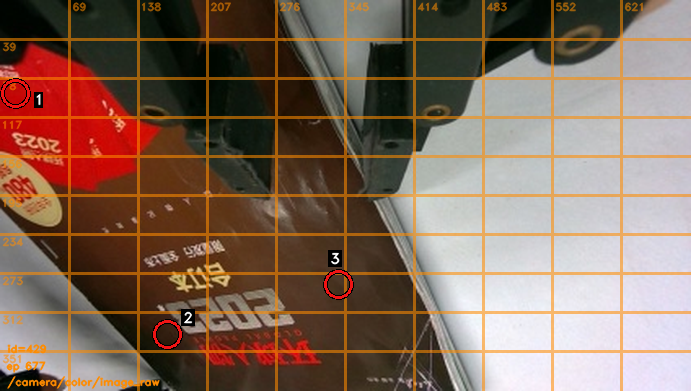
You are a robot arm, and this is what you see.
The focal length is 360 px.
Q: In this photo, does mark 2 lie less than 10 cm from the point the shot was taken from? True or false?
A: False
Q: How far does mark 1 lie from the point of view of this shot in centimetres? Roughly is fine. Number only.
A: 15
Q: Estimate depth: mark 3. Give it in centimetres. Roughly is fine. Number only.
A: 14
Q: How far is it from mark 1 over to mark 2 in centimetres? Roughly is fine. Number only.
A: 15
